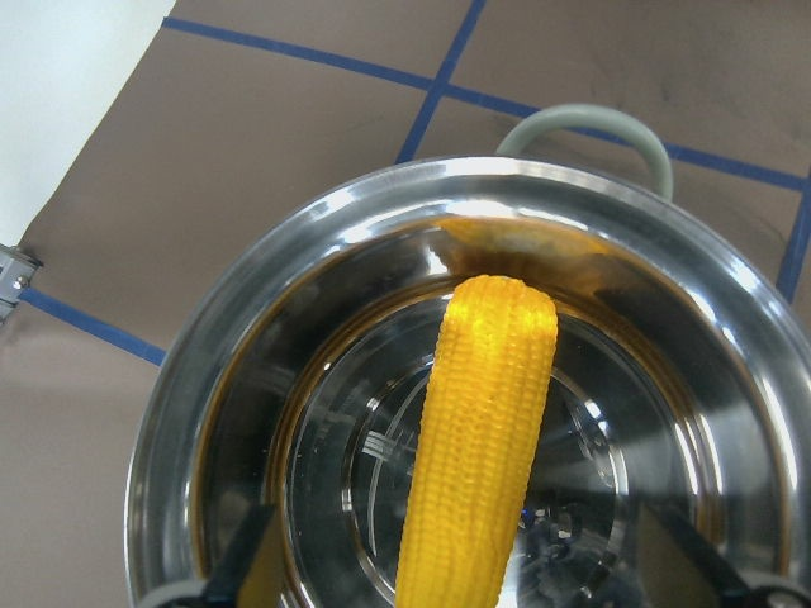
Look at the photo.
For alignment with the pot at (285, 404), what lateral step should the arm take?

I'd say 2.7 inches left.

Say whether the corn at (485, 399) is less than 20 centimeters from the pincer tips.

yep

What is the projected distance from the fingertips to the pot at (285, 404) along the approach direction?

It's 4.4 inches.

